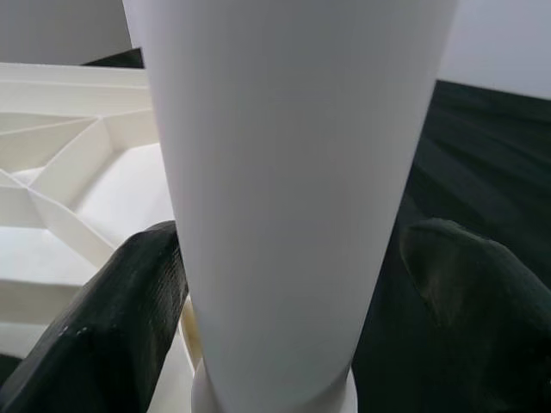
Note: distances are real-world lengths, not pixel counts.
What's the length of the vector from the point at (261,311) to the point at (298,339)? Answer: 1.1 centimeters
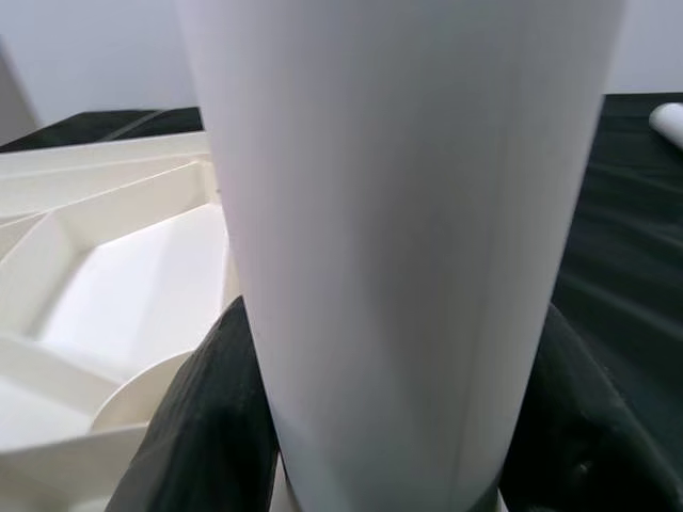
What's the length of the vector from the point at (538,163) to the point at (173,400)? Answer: 5.7 centimeters
